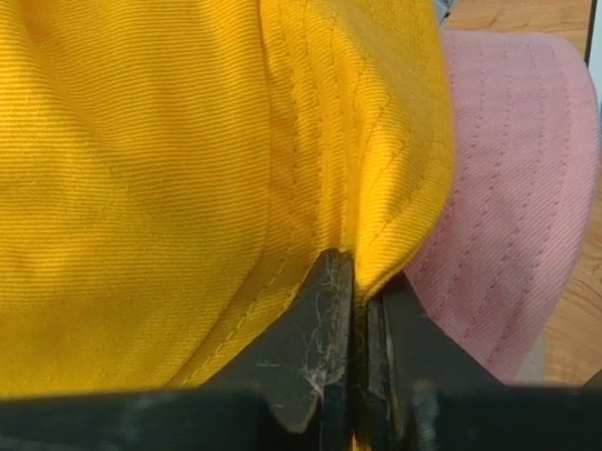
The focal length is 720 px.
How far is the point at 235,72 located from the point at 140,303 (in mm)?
47

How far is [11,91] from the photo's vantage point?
0.13 m

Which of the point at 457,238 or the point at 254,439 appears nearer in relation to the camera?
the point at 254,439

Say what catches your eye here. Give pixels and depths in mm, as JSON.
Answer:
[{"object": "yellow hat", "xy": [5, 130], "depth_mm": 128}, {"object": "pink hat", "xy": [513, 197], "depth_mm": 140}]

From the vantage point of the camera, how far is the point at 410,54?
140 mm

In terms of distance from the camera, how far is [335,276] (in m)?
0.13

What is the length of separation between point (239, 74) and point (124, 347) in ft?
0.18

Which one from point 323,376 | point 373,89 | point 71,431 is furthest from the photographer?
point 373,89

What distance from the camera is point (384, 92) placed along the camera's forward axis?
4.98 inches

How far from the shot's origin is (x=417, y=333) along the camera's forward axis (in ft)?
0.33

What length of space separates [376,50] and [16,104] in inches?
2.54

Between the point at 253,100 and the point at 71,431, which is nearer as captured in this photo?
the point at 71,431

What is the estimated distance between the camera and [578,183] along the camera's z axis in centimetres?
14.0

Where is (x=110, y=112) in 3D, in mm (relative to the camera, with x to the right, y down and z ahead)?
(-34, -20, 131)

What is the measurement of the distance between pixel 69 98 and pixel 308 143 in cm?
4.3

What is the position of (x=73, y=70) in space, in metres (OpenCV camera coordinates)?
(-0.040, -0.028, 0.132)

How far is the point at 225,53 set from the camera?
0.14 metres

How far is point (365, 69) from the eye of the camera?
0.421 ft
